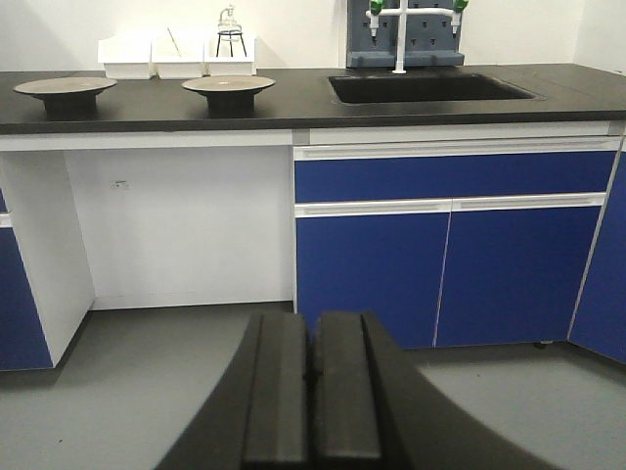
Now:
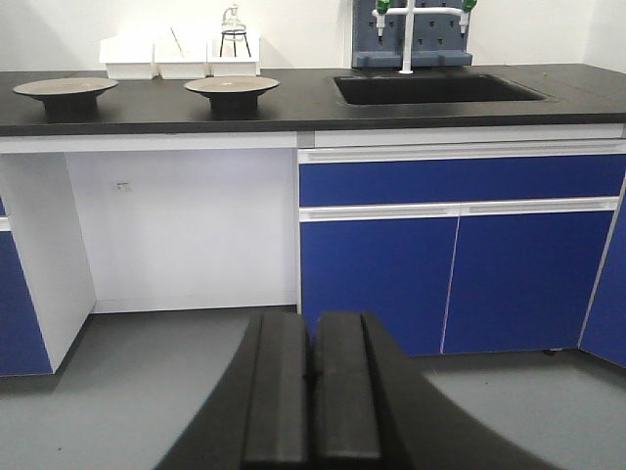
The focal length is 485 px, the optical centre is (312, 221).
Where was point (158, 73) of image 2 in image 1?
[156, 73]
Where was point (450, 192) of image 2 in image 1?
[442, 188]
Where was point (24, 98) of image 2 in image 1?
[25, 97]
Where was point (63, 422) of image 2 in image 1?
[63, 416]
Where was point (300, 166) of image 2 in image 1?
[296, 163]
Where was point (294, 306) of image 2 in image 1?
[291, 303]
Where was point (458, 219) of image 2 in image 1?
[449, 215]
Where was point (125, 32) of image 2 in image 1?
[123, 33]
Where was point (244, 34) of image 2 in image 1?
[240, 35]
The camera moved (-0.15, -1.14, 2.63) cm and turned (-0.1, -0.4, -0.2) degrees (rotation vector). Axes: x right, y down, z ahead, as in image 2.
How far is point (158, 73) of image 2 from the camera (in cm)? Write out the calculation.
Same point in image 1: (156, 73)
Lens distortion: small
With the camera's turn undone = (156, 73) rotated by (0.1, 0.4, 0.2) degrees = (160, 72)
Parallax in x = 160 - 158 = 2 px, too small to triangulate
Estimated depth: about 153.4 cm
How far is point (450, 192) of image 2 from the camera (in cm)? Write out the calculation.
Same point in image 1: (442, 188)
Lens distortion: small
With the camera's turn undone = (442, 188) rotated by (0.1, 0.4, 0.2) degrees = (446, 188)
Parallax in x = 446 - 450 = -4 px, too small to triangulate
Estimated depth: about 114.5 cm
